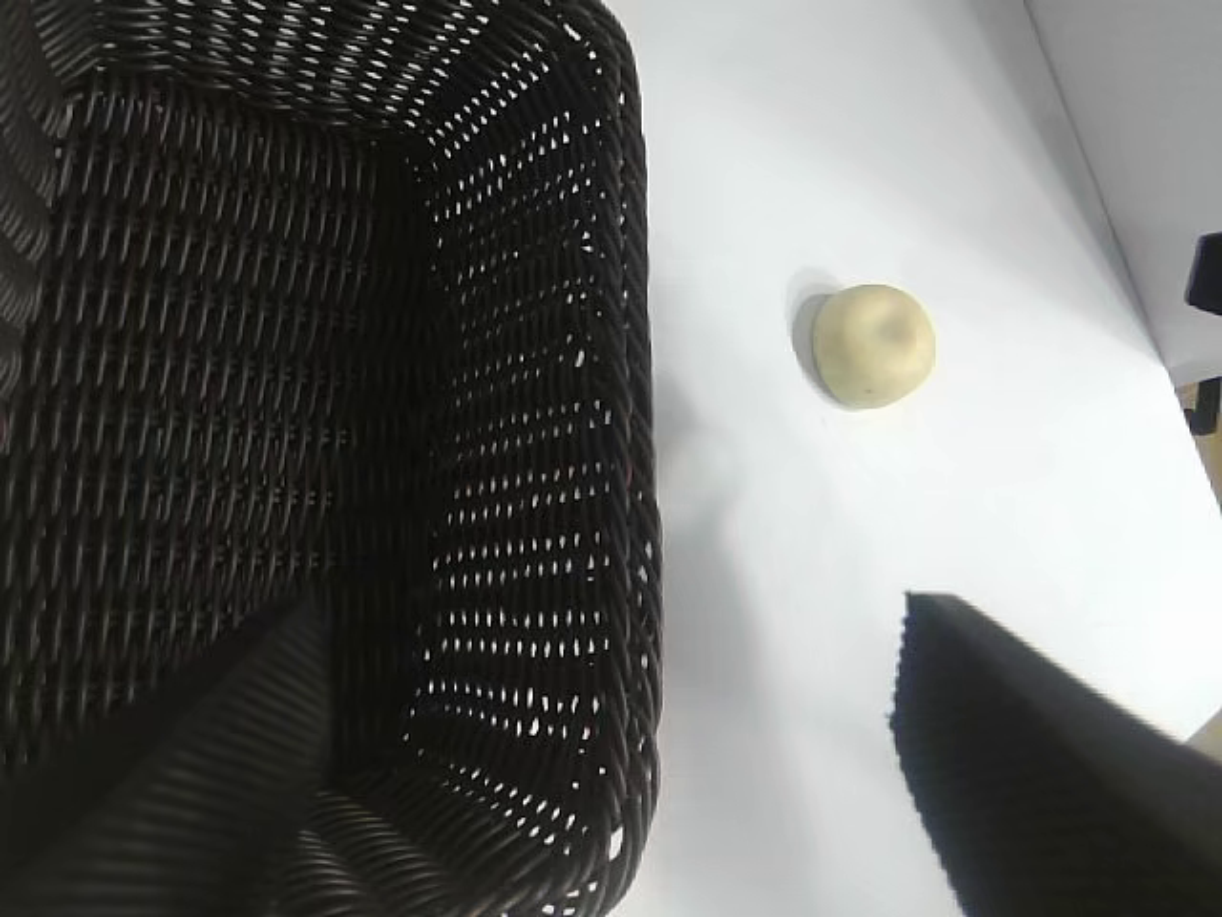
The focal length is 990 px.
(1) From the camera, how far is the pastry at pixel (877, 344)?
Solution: Around 612 millimeters.
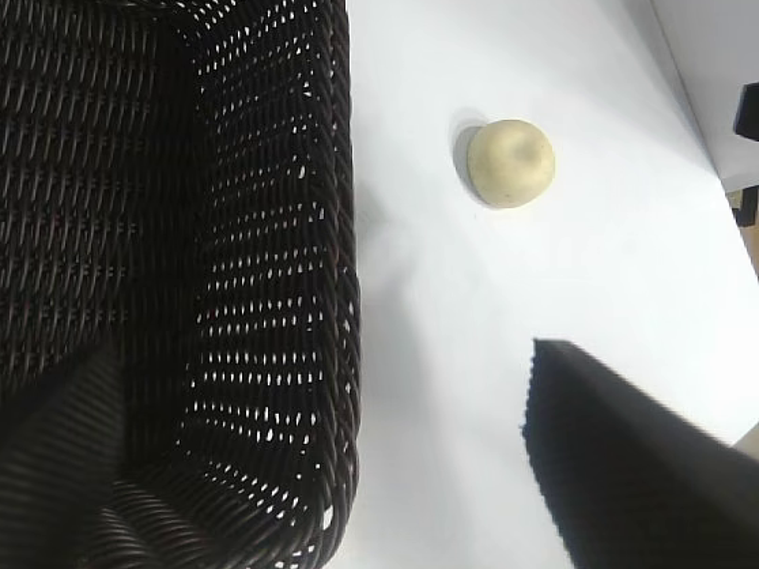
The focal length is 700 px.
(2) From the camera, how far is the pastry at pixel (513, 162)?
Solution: Around 612 millimeters.
